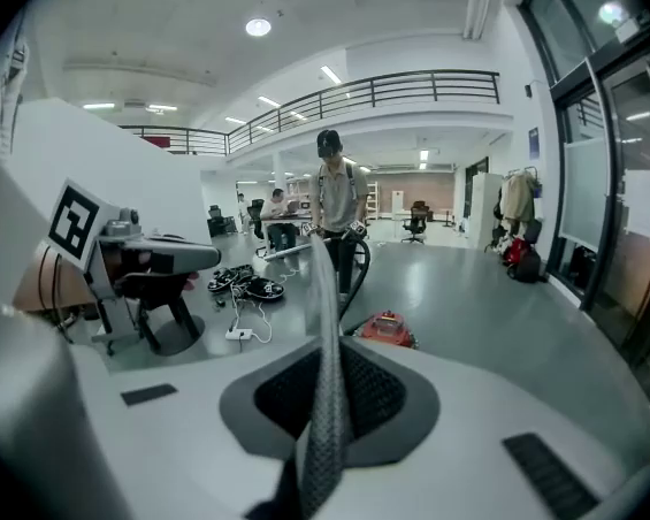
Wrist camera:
<question>Estimate how far from the lens pixel (218,337) is.</question>
<answer>130 cm</answer>
<question>What's the camera's distance to pixel (219,222)?</question>
<answer>598 cm</answer>
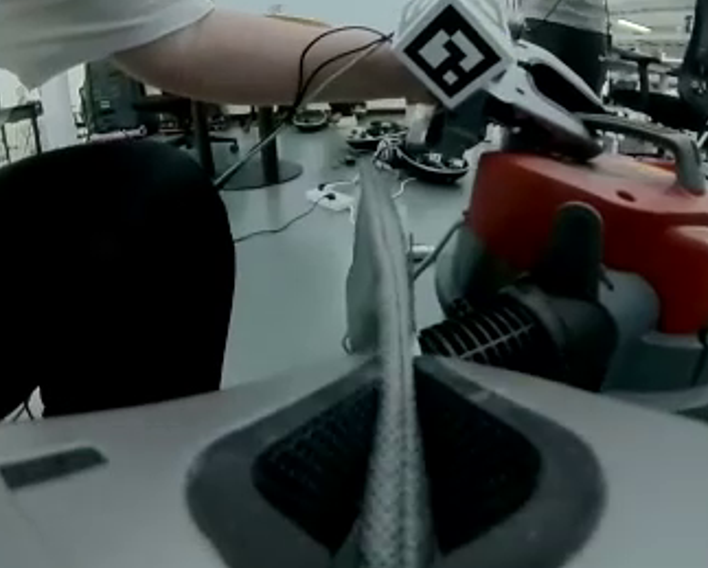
<question>Estimate how far from the lens pixel (415,235) is.</question>
<answer>106 cm</answer>
<question>What's the camera's distance to pixel (318,351)?</question>
<answer>70 cm</answer>
